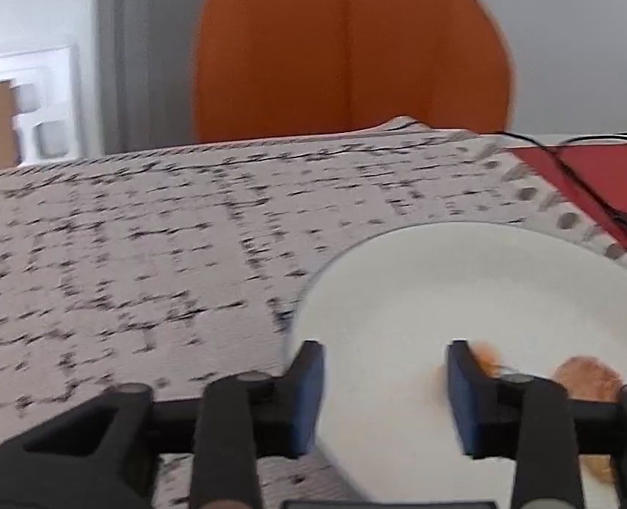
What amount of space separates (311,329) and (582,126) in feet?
3.13

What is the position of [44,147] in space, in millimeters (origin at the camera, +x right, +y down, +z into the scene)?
(-816, -305, 1494)

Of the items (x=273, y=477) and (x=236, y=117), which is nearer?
(x=273, y=477)

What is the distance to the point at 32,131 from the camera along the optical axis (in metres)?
1.46

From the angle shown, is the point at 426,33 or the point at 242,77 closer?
the point at 242,77

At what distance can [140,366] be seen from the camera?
0.25 metres

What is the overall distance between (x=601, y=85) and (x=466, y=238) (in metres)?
0.82

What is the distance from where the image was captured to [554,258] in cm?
29.1

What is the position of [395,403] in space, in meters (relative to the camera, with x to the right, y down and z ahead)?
(0.035, 0.067, 0.237)

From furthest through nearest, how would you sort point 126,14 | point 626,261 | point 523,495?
point 126,14 > point 626,261 > point 523,495

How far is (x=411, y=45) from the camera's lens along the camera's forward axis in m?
0.75

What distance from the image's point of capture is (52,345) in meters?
0.25

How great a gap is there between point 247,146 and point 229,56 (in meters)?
0.21

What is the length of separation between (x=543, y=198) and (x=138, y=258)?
29.8cm

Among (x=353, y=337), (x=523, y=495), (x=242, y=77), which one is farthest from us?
(x=242, y=77)

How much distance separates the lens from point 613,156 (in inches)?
20.48

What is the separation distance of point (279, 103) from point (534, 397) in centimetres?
62.0

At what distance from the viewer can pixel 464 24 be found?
0.73 metres

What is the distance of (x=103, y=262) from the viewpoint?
12.24 inches

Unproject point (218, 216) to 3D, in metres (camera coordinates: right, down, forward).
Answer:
(-0.062, -0.025, 0.357)

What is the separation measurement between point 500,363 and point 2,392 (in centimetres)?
24.5

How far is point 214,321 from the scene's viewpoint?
0.28 m

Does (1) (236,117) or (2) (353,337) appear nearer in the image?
(2) (353,337)
